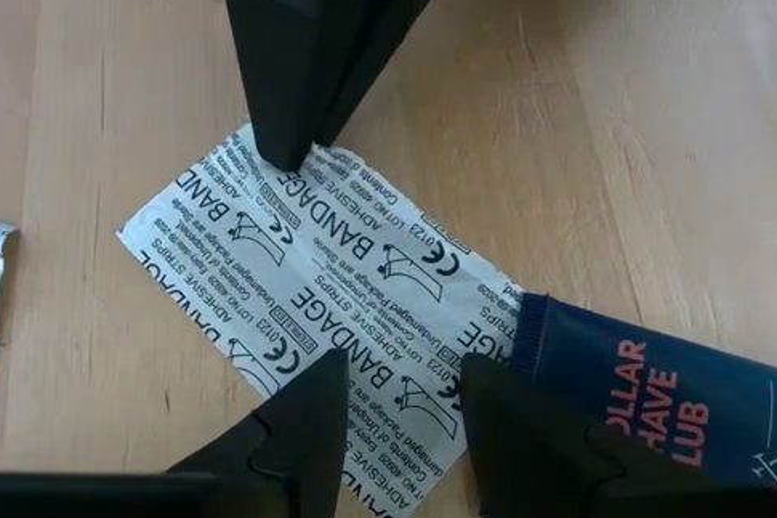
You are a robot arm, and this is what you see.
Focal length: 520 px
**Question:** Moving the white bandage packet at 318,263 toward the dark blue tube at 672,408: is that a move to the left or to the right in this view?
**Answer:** right

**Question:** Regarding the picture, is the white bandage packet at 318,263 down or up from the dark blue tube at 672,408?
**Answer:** up

